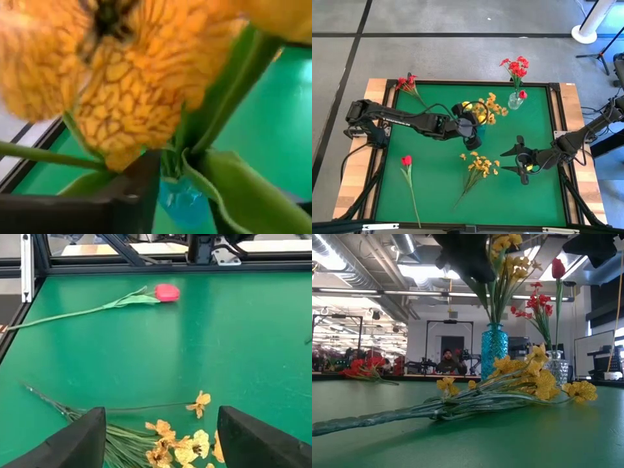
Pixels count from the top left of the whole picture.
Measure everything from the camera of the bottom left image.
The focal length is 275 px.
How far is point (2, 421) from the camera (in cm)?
35.8
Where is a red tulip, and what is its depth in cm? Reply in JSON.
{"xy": [166, 292], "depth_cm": 53.3}
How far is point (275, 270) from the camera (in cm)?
61.4
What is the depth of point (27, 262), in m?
0.579
